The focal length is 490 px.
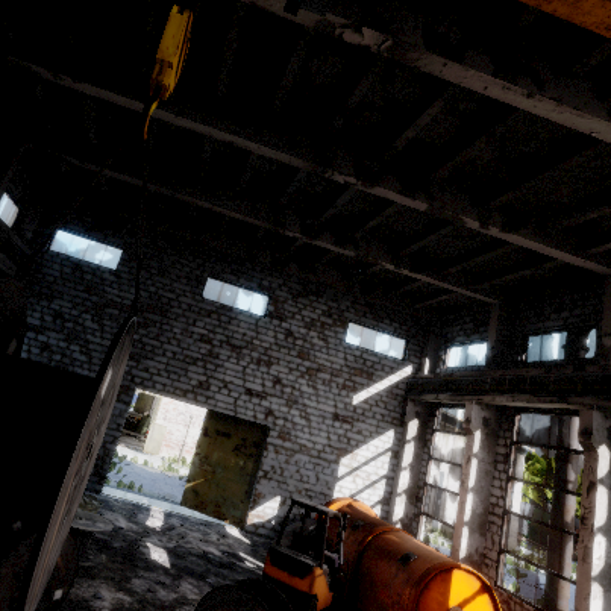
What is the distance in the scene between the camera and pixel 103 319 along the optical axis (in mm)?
18322

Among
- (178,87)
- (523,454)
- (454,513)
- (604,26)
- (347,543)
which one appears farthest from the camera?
(523,454)

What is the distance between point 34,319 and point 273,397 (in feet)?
32.3

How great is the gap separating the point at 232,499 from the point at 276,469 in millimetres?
2091

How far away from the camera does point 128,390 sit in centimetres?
1822

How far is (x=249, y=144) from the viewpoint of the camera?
11469mm

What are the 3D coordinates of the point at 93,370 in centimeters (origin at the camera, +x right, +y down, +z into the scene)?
(-816, 248, 1793)

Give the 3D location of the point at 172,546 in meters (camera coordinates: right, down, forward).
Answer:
(-4.01, 7.05, 14.51)

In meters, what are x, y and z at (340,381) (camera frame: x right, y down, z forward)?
(1.31, 3.10, 20.88)

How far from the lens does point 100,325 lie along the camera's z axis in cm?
1825

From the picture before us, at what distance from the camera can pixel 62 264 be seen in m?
18.1

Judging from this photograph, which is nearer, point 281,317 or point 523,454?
point 281,317

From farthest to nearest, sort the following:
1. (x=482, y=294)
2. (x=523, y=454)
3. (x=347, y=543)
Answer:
(x=523, y=454) → (x=482, y=294) → (x=347, y=543)

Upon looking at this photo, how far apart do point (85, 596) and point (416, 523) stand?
1389 centimetres

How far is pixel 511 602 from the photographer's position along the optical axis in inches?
589

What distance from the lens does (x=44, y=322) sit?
1763cm

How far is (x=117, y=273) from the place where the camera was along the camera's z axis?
61.5 feet

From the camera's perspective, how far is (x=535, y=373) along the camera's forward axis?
14973 mm

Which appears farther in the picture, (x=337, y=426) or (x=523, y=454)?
(x=523, y=454)

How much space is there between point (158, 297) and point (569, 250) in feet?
45.9

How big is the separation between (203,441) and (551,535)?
481 inches

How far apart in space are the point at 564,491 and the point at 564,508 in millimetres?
1612

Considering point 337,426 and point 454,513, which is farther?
point 454,513
